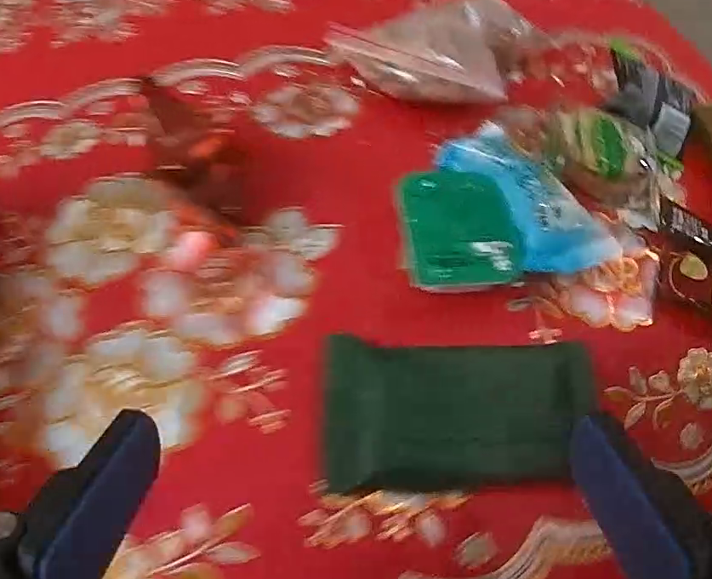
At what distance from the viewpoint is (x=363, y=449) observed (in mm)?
157

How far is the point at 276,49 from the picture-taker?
0.879 feet

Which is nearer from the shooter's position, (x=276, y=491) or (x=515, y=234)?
(x=276, y=491)

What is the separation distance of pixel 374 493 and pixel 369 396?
0.032 metres

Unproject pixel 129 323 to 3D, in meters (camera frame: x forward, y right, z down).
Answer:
(0.178, -0.083, 0.013)

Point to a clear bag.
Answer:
[431, 52]

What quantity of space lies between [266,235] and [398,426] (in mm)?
91

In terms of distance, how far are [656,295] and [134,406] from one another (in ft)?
0.706

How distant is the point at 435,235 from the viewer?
0.188 meters

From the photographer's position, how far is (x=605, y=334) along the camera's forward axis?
0.193 metres

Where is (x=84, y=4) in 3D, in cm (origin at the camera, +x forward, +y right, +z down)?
(29.0, -19.1, -19.6)

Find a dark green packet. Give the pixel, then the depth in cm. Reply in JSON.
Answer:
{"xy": [452, 418], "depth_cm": 16.2}

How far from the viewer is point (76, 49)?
0.261 meters

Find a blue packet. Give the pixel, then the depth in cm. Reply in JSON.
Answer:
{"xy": [533, 201], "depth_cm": 19.2}

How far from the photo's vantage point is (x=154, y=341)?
17.6 centimetres

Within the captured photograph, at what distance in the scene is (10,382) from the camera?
160 mm

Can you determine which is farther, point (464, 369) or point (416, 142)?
point (416, 142)

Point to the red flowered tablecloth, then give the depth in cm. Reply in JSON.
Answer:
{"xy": [236, 48], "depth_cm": 26.6}

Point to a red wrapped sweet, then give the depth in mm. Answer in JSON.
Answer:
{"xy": [189, 146], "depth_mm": 178}

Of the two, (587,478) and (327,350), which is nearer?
(587,478)

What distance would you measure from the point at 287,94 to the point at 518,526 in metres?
0.218

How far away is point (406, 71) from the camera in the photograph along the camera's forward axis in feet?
0.759
